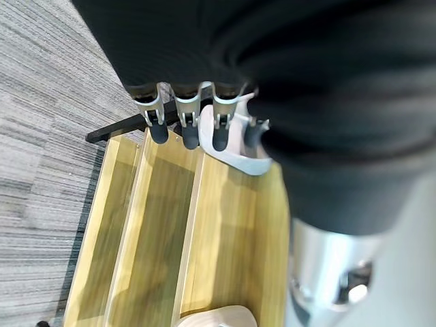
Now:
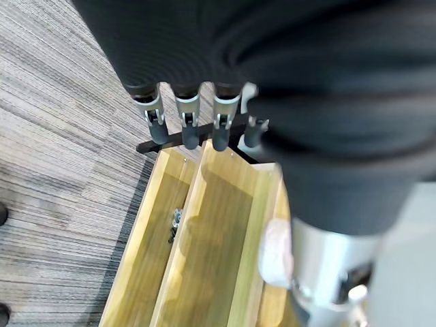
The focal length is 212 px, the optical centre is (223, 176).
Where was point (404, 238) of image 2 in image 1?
hidden
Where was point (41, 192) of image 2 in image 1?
out of view
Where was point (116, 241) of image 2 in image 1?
[75, 232]
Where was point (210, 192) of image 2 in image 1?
[158, 176]
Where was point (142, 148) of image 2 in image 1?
[91, 138]
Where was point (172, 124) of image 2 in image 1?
[122, 111]
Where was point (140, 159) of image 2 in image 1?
[91, 149]
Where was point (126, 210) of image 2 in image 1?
[83, 201]
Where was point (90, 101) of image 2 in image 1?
[27, 94]
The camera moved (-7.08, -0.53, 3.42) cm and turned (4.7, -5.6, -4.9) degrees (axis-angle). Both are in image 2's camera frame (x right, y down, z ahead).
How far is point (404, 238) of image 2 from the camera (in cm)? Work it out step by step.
Same point in image 1: hidden, so can't triangulate
Depth ≈ 35.8 cm
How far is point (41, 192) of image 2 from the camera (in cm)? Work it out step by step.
Same point in image 1: out of view, so can't triangulate
Depth ≈ 46.9 cm
